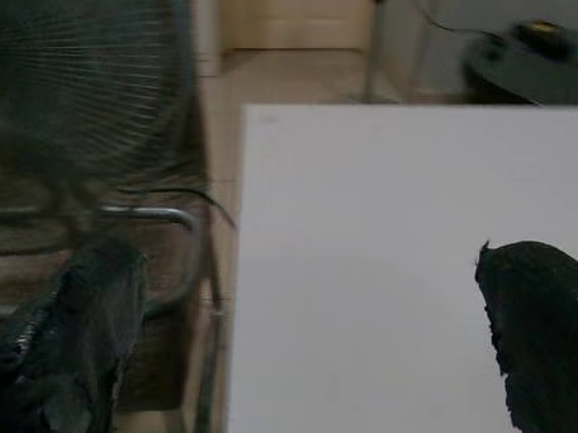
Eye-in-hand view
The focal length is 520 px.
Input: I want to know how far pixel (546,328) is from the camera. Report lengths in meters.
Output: Pixel (546,328) appears at a camera distance of 0.077 m.
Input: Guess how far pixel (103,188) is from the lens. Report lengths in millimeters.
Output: Relative to the camera, pixel (103,188) sits at a depth of 604 mm.
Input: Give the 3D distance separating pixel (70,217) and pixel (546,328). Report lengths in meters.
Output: The real-world distance between pixel (70,217) and pixel (546,328) is approximately 0.629 m.
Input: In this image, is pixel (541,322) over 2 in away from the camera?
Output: yes
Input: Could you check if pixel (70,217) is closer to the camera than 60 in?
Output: yes
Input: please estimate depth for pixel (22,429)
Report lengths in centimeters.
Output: The estimated depth of pixel (22,429) from the camera is 5.9 cm.
